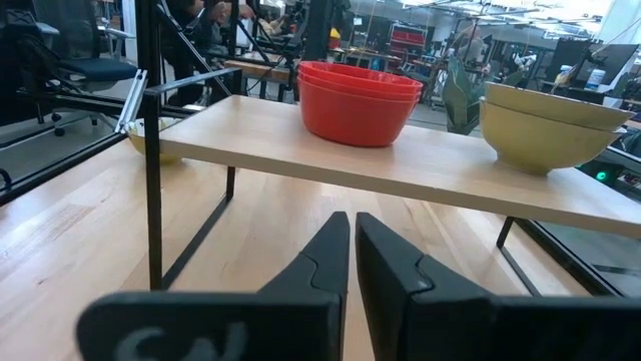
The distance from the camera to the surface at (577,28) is 265.7 cm.
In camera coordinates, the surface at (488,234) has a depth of 50.7 cm.
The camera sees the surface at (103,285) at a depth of 29.4 cm.
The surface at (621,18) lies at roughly 251.8 cm from the camera.
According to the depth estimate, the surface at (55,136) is 214.7 cm from the camera.
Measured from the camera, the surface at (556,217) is 24.6 cm away.
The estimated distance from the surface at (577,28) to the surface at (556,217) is 335.5 cm.
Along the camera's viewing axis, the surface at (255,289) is 32.1 cm out.
